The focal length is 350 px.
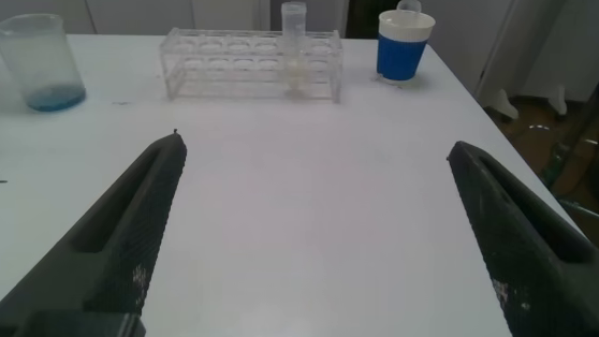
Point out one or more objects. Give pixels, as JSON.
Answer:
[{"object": "beaker", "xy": [40, 63]}]

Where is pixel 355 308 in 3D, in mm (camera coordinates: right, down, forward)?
(42, 104, 260)

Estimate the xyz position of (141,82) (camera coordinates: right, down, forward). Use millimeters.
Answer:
(-238, -130, 514)

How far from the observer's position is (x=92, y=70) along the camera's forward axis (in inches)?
21.30

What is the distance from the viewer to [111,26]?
1342 millimetres

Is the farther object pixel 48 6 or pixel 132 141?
pixel 48 6

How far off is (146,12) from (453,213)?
4.542 ft

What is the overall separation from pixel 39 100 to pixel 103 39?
26.1 centimetres

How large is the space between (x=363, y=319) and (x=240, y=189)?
0.546 feet

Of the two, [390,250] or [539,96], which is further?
[539,96]

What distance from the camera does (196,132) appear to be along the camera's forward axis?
0.419 metres

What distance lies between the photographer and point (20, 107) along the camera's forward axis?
1.479 ft

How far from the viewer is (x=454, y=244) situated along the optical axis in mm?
308

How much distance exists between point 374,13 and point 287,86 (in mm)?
2448

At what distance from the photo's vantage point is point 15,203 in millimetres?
323

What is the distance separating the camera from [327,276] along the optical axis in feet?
0.916

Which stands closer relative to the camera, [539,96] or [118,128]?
[118,128]

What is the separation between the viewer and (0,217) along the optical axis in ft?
1.019
